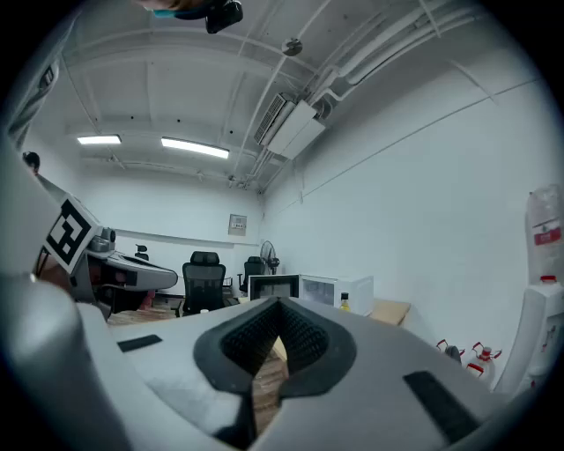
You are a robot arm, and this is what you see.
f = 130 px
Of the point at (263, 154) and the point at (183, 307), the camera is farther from the point at (263, 154).
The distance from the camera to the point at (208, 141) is 2.24 metres.
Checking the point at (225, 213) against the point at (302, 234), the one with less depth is the point at (302, 234).
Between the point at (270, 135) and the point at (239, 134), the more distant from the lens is the point at (239, 134).
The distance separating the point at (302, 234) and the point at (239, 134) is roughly 2.25 metres.
